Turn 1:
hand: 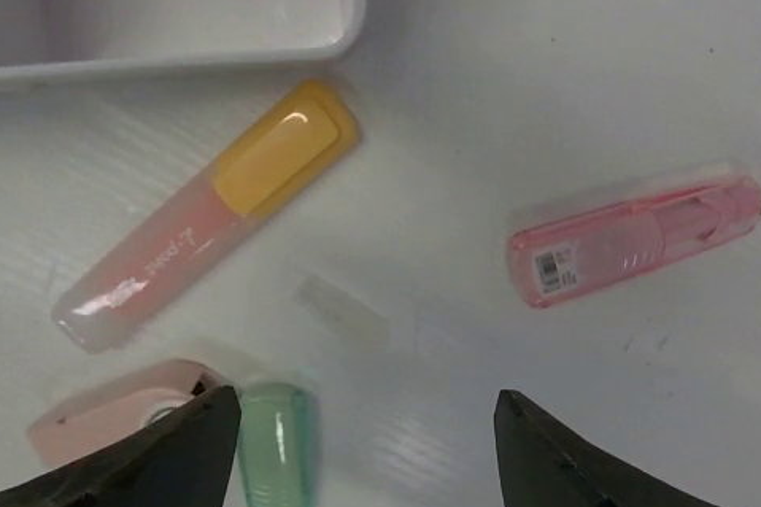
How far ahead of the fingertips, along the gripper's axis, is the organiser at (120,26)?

Approx. 10.4 centimeters

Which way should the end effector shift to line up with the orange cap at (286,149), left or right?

Left

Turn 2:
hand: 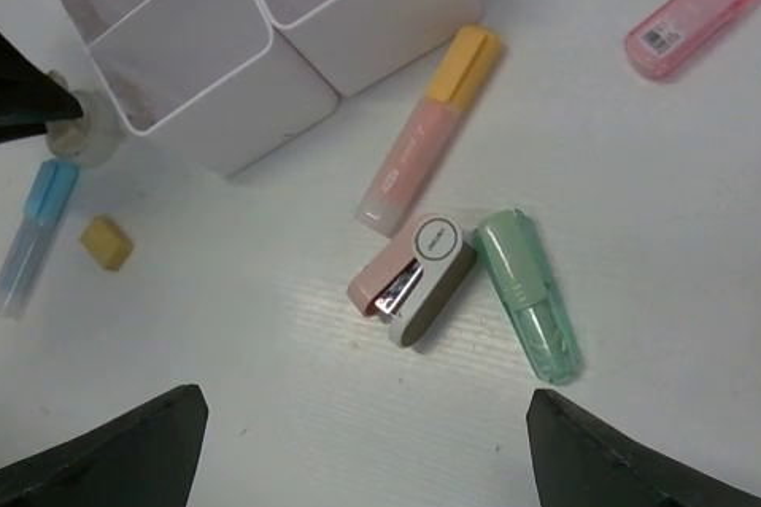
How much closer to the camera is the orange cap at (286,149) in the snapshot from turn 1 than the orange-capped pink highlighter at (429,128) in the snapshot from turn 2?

13.5 centimeters

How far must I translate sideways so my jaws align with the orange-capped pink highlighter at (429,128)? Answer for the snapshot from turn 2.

Right: 2.6 centimeters

